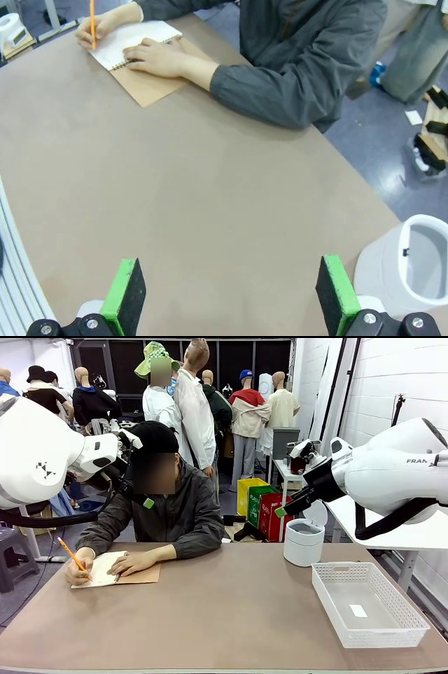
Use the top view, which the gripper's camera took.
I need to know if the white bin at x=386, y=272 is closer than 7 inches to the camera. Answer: No.
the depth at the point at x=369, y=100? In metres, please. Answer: The depth is 1.991 metres.
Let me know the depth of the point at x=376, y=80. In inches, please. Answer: Roughly 80.7 inches.
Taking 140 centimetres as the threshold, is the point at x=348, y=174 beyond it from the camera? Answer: No.
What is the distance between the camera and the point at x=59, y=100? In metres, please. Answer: 0.601 metres, roughly.
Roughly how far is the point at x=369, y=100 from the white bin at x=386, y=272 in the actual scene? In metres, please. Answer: Looks like 1.903 metres.
